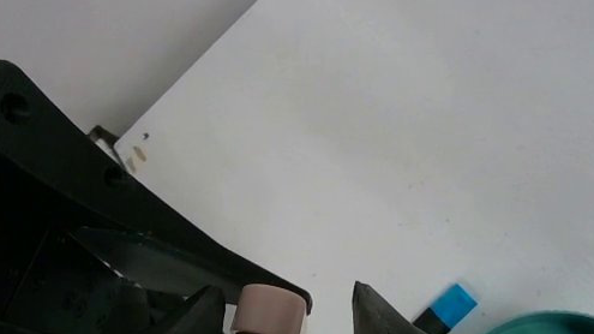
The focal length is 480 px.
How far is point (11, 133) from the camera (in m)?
0.12
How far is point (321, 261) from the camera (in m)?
0.48
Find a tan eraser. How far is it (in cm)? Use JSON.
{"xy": [270, 311], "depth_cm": 14.8}
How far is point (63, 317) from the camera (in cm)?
16.0
